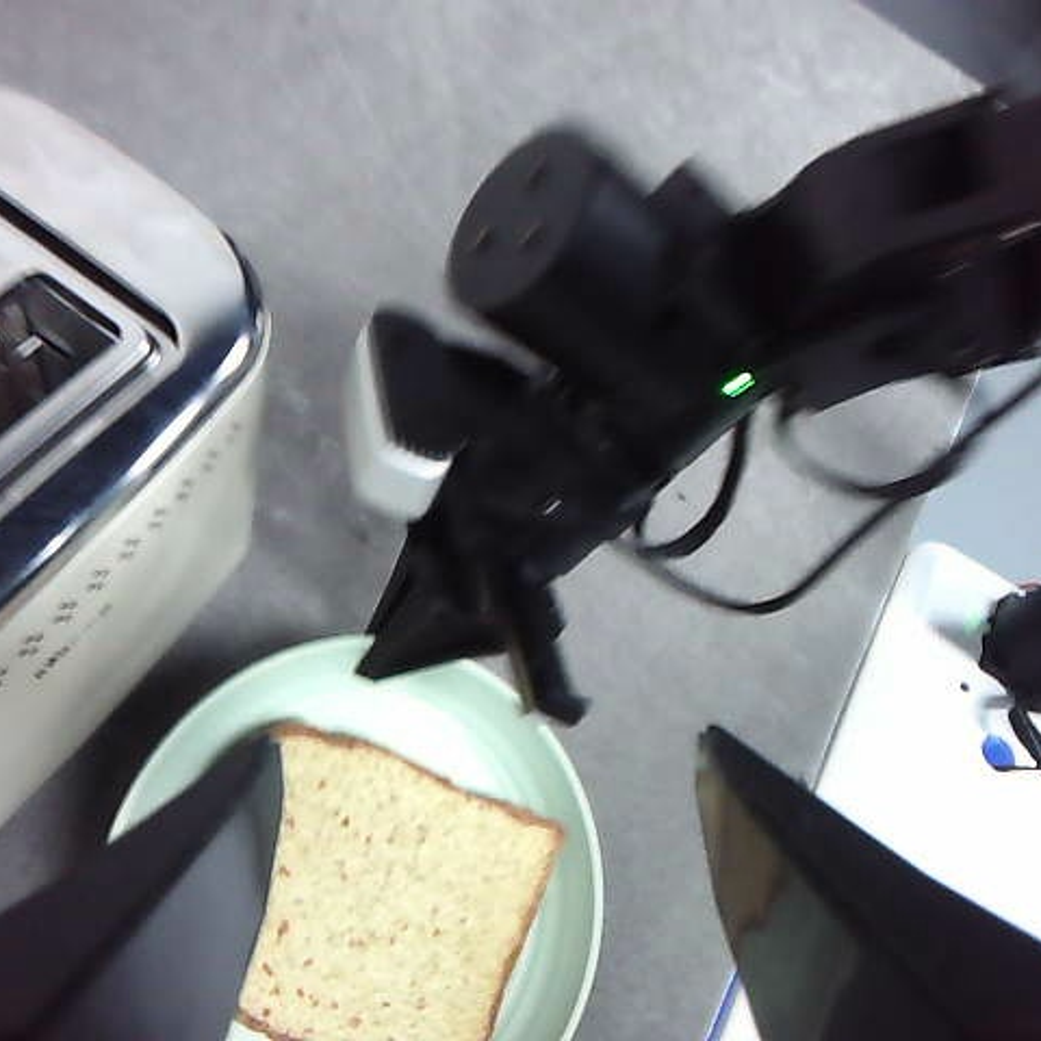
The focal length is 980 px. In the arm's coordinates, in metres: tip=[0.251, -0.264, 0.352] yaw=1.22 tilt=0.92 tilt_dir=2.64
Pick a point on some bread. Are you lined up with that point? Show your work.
Bread: at (406, 883)
Spot straight below the gripper: (348, 1009)
Gap right in the image ≈ 0.020 m
Gap up in the image ≈ 0.047 m
Image right, in the arm's axes = (cos(yaw), sin(yaw)) = (cos(1.22), sin(1.22)) = (0.344, 0.939)
Image up, in the arm's axes = (-sin(yaw), cos(yaw)) = (-0.939, 0.344)
Move = gap right * image right + gap up * image up = 0.020 * (0.344, 0.939) + 0.047 * (-0.939, 0.344) = (-0.037, 0.035) m
Target = tip + move = (0.251, -0.264) + (-0.037, 0.035) = (0.214, -0.229) m
Length of the move = sqrt((-0.037)^2 + 0.035^2) = 0.051 m
Lined up (within 0.02 m)? 0.051 >= 0.02, so no
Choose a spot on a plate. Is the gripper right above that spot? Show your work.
Plate: at (450, 716)
Spot straight below the gripper: (348, 1009)
Gap right in the image ≈ 0.038 m
Gap up in the image ≈ 0.121 m
Image right, in the arm's axes = (cos(yaw), sin(yaw)) = (cos(1.22), sin(1.22)) = (0.344, 0.939)
Image up, in the arm's axes = (-sin(yaw), cos(yaw)) = (-0.939, 0.344)
Move = gap right * image right + gap up * image up = 0.038 * (0.344, 0.939) + 0.121 * (-0.939, 0.344) = (-0.101, 0.077) m
Target = tip + move = (0.251, -0.264) + (-0.101, 0.077) = (0.150, -0.187) m
Length of the move = sqrt((-0.101)^2 + 0.077^2) = 0.127 m
Lined up (within 0.02 m)? 0.127 >= 0.02, so no
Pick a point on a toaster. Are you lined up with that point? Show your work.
Toaster: at (22, 471)
Spot straight below the gripper: (348, 1009)
Gap right in the image ≈ -0.109 m
Gap up in the image ≈ 0.119 m
Image right, in the arm's axes = (cos(yaw), sin(yaw)) = (cos(1.22), sin(1.22)) = (0.344, 0.939)
Image up, in the arm's axes = (-sin(yaw), cos(yaw)) = (-0.939, 0.344)
Move = gap right * image right + gap up * image up = -0.109 * (0.344, 0.939) + 0.119 * (-0.939, 0.344) = (-0.149, -0.061) m
Target = tip + move = (0.251, -0.264) + (-0.149, -0.061) = (0.102, -0.325) m
Length of the move = sqrt((-0.149)^2 + (-0.061)^2) = 0.161 m
Lined up (within 0.02 m)? 0.161 >= 0.02, so no
